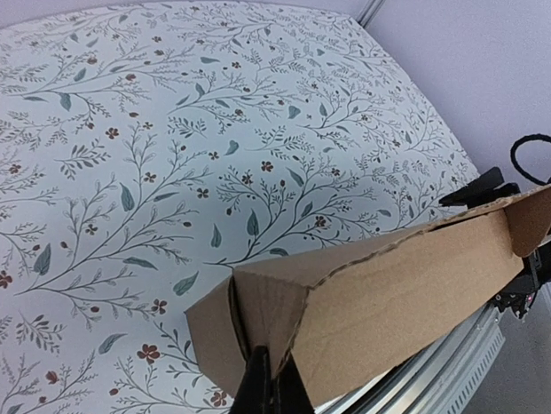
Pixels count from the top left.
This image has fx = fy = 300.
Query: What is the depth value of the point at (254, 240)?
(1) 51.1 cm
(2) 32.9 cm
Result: (2) 32.9 cm
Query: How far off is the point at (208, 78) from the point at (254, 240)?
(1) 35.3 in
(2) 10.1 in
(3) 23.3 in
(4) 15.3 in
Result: (2) 10.1 in
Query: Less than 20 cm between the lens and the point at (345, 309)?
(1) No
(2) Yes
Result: (2) Yes
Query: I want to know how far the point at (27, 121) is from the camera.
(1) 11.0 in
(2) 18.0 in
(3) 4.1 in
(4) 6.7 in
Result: (1) 11.0 in
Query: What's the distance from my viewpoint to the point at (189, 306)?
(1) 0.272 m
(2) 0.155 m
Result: (1) 0.272 m
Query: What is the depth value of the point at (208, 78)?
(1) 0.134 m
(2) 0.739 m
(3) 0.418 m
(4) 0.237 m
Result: (3) 0.418 m
